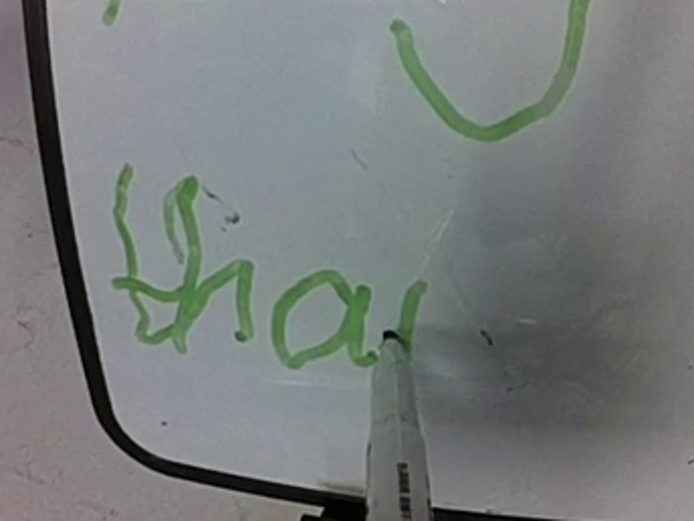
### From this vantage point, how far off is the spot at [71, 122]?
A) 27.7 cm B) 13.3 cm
B

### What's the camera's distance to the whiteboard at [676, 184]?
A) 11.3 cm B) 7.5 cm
A

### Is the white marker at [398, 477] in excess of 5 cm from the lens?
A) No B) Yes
B

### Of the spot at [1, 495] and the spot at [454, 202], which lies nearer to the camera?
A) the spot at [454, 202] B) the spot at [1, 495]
A

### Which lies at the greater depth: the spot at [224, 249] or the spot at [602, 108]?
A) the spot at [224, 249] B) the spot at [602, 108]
A

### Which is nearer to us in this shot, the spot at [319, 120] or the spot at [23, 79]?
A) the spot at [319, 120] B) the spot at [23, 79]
A

